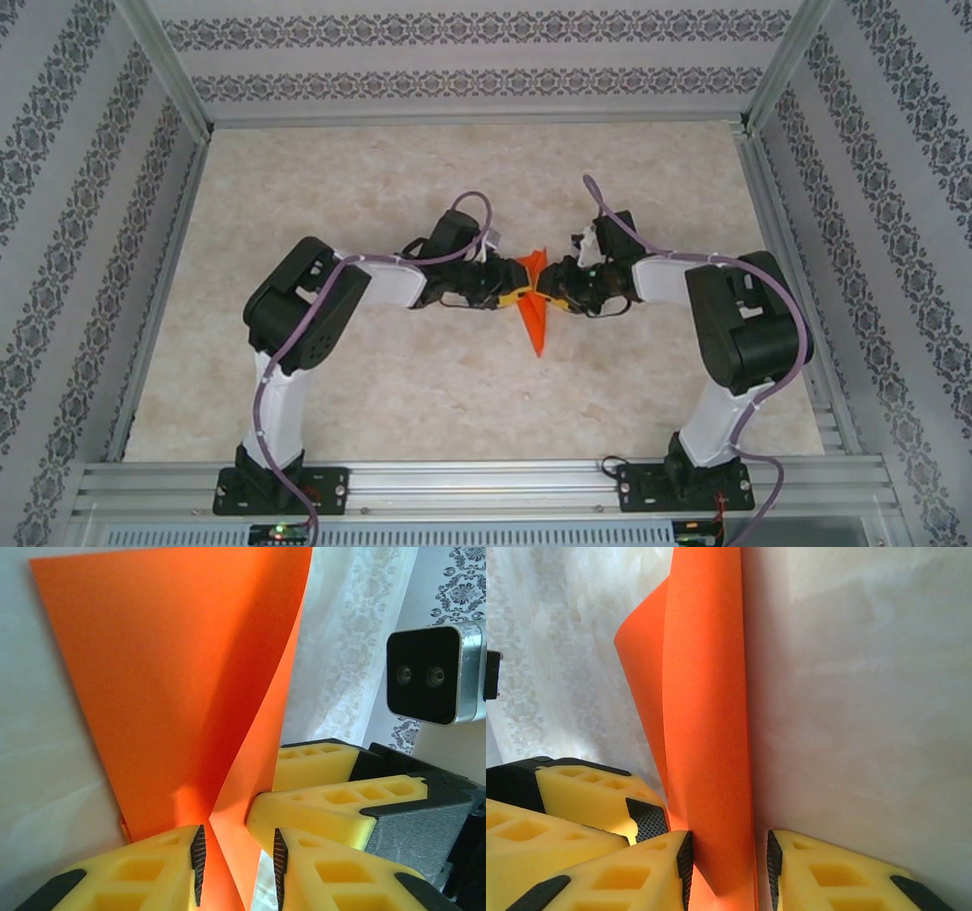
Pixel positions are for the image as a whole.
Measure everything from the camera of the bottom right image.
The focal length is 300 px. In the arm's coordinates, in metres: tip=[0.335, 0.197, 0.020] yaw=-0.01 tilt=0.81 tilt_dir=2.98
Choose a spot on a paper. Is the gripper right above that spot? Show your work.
Paper: at (706, 699)
Going straight down, the gripper lands at: (731, 845)
Error right in the picture ≈ 0.001 m
Error up in the picture ≈ 0.048 m
Picture right, in the arm's axes = (cos(yaw), sin(yaw)) = (cos(-0.01), sin(-0.01)) = (1.000, -0.010)
Picture up, in the arm's axes = (-sin(yaw), cos(yaw)) = (0.010, 1.000)
Move = error right × picture right + error up × picture up = 0.001 × (1.000, -0.010) + 0.048 × (0.010, 1.000) = (0.001, 0.048) m
New position = tip + move = (0.335, 0.197) + (0.001, 0.048) = (0.336, 0.245) m
Length of the move = √(0.001² + 0.048²) = 0.048 m
Lined up (within 0.02 m)? 0.048 ≥ 0.02, so no
